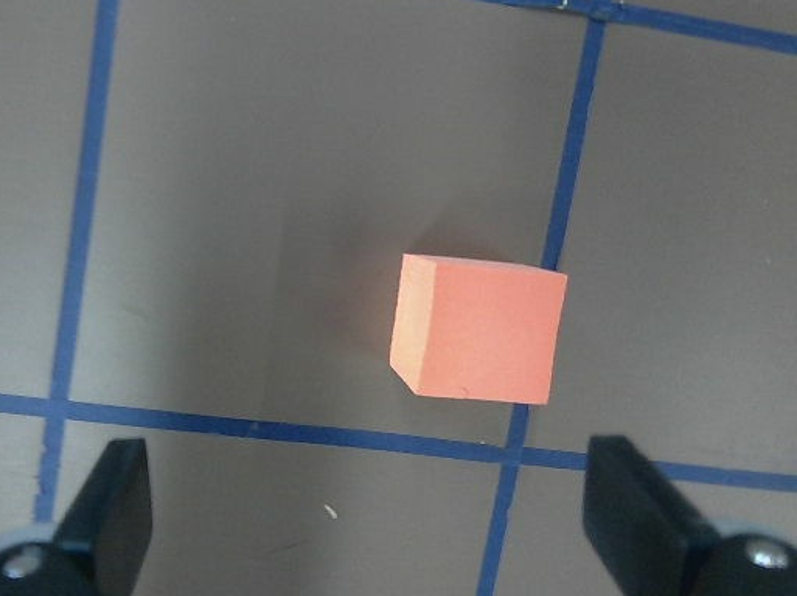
(1) How wide should I open the fingers to get around the orange block?
Solution: 80 millimeters
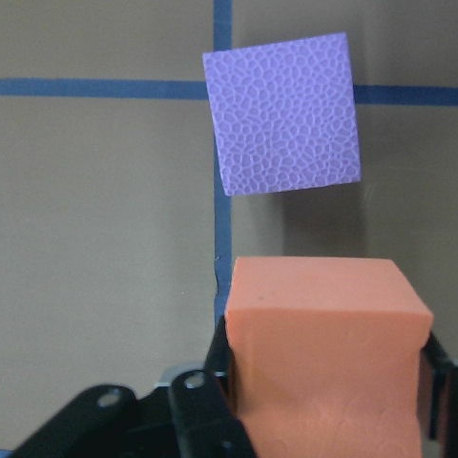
(2) How wide should I open the fingers to get around the purple block @ (x=282, y=105)?
Solution: 57 millimeters
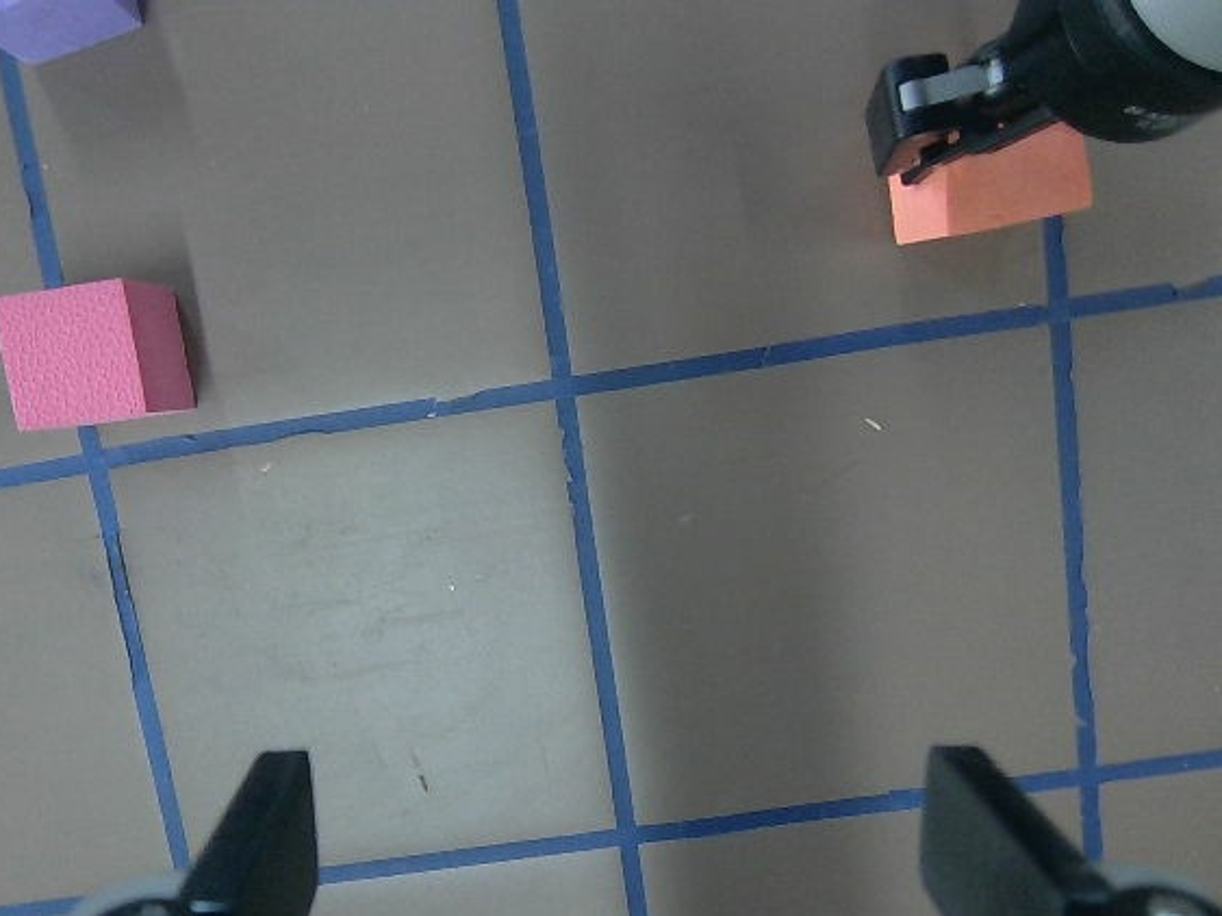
(3) How wide should I open the fingers to get around the pinkish-red block @ (x=96, y=348)?
Solution: 78 millimeters
